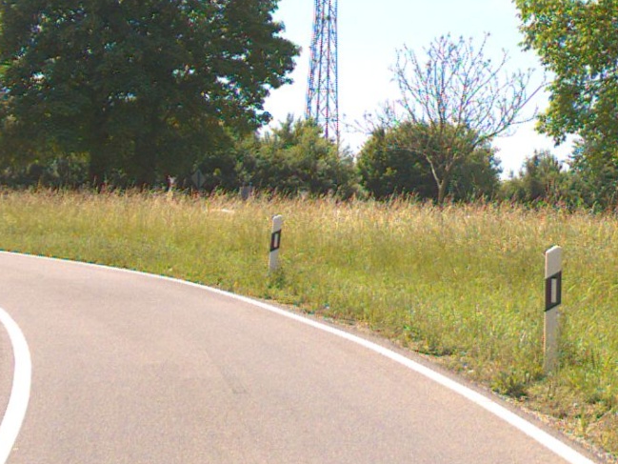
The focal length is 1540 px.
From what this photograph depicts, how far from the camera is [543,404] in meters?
10.6

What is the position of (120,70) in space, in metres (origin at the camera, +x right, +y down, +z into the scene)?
(-6.37, -5.25, 53.38)

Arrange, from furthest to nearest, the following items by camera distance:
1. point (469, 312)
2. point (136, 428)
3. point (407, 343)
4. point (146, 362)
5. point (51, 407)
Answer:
point (469, 312) → point (407, 343) → point (146, 362) → point (51, 407) → point (136, 428)

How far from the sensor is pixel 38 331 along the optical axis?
1541 centimetres

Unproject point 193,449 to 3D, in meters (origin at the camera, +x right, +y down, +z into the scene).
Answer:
(-0.62, 1.13, 8.65)

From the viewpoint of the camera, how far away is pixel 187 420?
32.1ft

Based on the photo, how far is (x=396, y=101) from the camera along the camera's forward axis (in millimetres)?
35282

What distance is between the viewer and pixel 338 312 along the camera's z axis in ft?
59.0

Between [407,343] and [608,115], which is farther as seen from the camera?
[608,115]

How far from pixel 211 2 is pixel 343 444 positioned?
50.5 metres

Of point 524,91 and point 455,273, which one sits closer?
point 455,273

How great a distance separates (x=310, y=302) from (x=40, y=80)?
4173 cm

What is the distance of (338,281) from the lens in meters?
21.9

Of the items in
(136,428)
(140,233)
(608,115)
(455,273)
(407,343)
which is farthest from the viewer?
(140,233)

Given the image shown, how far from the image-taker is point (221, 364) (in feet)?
41.4

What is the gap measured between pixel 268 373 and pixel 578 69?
64.2ft

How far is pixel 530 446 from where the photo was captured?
8.69 meters

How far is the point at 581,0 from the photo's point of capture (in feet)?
99.0

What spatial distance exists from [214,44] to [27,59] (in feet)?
23.8

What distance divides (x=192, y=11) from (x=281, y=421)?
1910 inches

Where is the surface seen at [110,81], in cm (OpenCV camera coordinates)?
(-670, -489, 5343)

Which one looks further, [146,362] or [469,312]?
[469,312]

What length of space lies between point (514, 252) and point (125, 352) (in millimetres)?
8878
